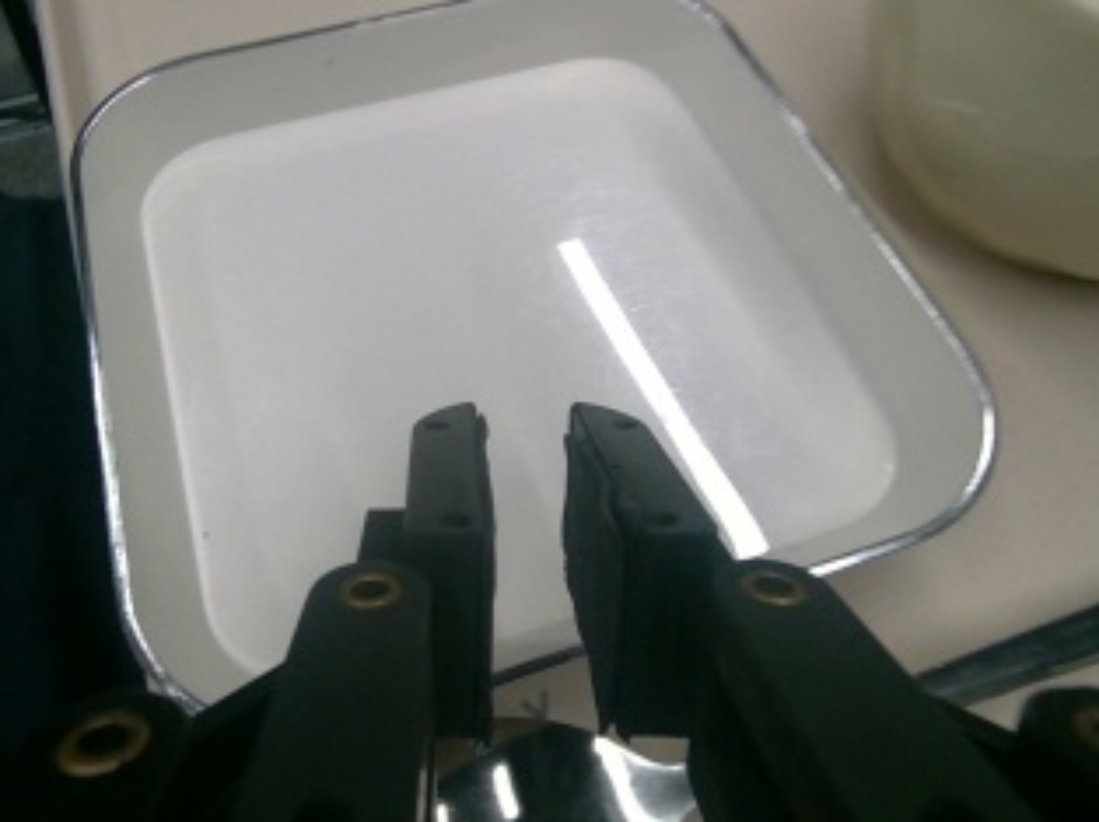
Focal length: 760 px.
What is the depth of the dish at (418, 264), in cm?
15.9
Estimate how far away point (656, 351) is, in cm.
16.0
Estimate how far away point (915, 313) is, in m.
0.163
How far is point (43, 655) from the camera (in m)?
0.187
